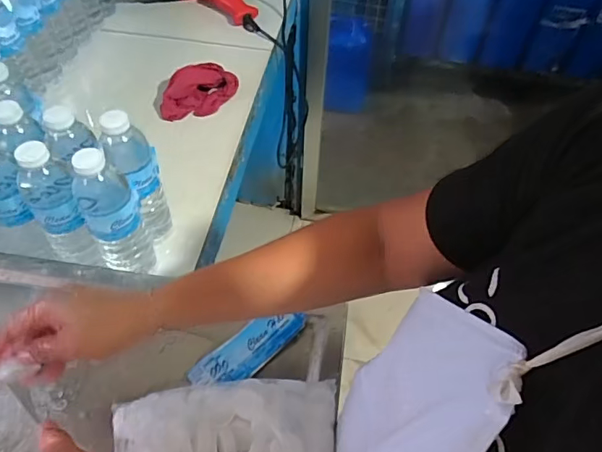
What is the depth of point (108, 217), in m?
0.54
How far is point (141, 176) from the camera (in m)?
0.58
